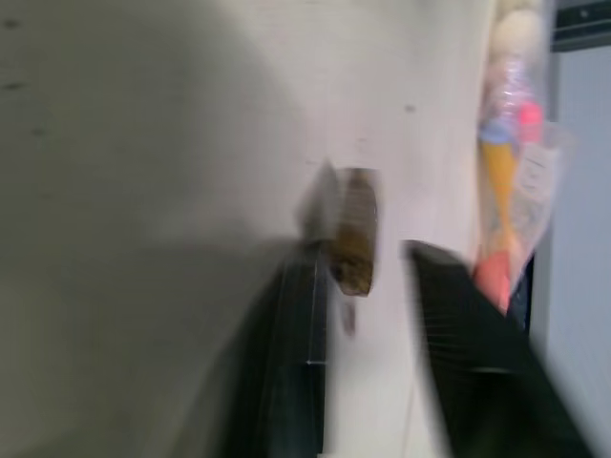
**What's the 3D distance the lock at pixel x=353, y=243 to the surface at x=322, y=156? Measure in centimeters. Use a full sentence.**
The distance of the lock at pixel x=353, y=243 from the surface at x=322, y=156 is about 3.1 centimetres.

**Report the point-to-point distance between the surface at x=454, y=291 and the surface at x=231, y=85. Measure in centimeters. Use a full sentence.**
The segment joining the surface at x=454, y=291 and the surface at x=231, y=85 has a length of 6.2 centimetres.

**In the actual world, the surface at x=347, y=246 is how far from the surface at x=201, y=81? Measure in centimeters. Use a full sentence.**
Going straight from the surface at x=347, y=246 to the surface at x=201, y=81 covers 4.9 centimetres.

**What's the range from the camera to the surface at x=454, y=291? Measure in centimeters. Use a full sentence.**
The surface at x=454, y=291 lies at roughly 7.4 centimetres from the camera.

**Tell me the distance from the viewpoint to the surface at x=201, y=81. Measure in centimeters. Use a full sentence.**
Along the camera's viewing axis, the surface at x=201, y=81 is 7.3 centimetres out.

